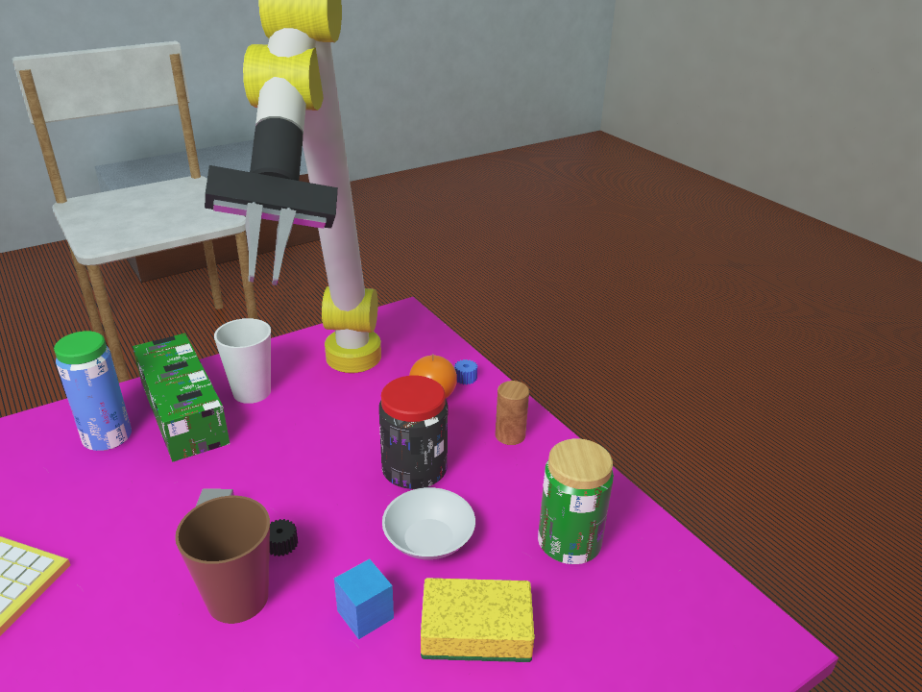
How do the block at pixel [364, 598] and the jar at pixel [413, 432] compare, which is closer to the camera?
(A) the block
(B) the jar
(A) the block

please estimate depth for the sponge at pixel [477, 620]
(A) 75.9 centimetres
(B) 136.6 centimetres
(A) 75.9 centimetres

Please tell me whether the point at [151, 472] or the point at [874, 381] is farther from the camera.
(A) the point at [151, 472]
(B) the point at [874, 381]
(B) the point at [874, 381]

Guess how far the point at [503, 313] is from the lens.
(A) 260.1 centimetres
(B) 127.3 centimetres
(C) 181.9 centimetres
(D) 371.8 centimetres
(A) 260.1 centimetres

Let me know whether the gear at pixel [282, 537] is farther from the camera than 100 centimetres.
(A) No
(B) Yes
(A) No

